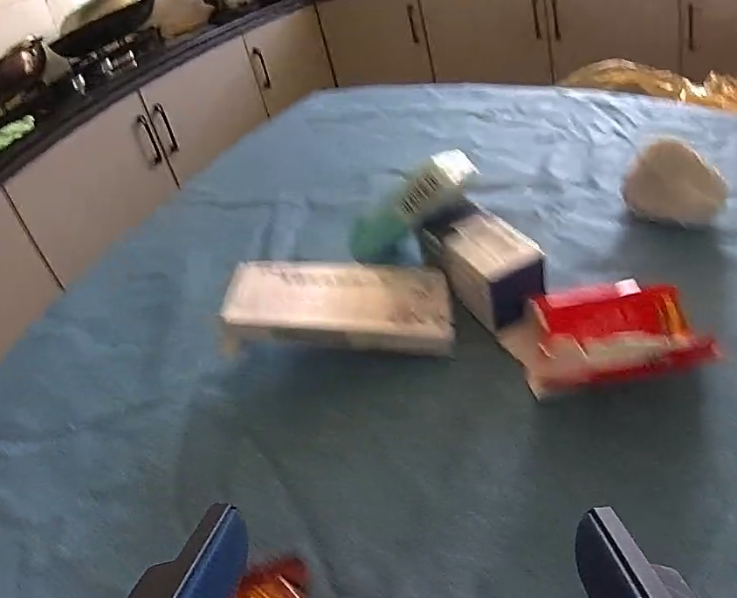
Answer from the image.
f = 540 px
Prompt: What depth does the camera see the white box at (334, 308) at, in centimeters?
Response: approx. 26.4 cm

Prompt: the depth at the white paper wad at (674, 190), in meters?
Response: approx. 0.282 m

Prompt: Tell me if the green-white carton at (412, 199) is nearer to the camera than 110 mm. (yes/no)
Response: no

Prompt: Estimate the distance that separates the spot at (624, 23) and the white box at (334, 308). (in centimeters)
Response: approx. 139.4 cm

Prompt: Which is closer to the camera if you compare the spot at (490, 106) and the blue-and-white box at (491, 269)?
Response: the blue-and-white box at (491, 269)

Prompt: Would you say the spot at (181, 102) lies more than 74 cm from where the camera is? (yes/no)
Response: yes

